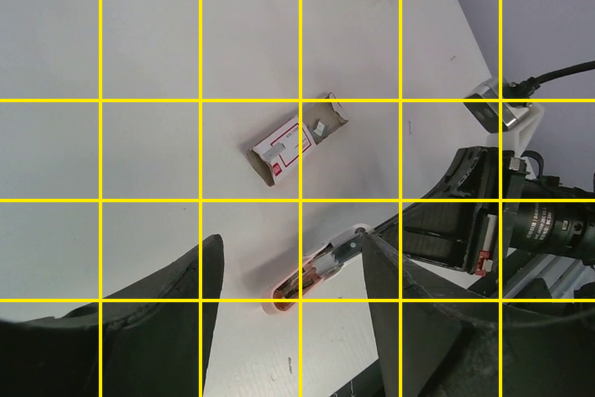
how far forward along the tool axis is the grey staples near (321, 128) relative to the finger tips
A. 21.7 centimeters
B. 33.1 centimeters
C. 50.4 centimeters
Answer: A. 21.7 centimeters
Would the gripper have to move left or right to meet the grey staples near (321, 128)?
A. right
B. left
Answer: A. right
